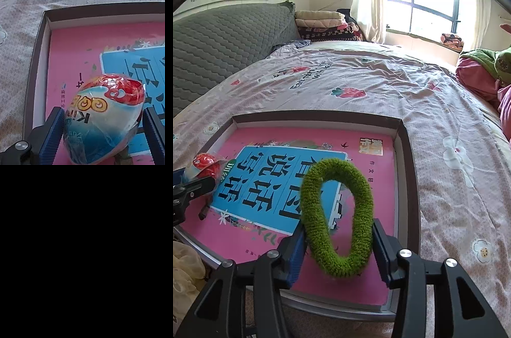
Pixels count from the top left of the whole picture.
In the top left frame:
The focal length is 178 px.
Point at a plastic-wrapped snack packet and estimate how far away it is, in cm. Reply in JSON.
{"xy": [103, 121], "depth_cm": 9.9}
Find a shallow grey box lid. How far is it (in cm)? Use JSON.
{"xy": [34, 66], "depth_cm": 15.3}
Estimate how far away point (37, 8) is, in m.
0.249
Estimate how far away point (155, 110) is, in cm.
15.3
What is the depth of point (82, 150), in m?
0.096
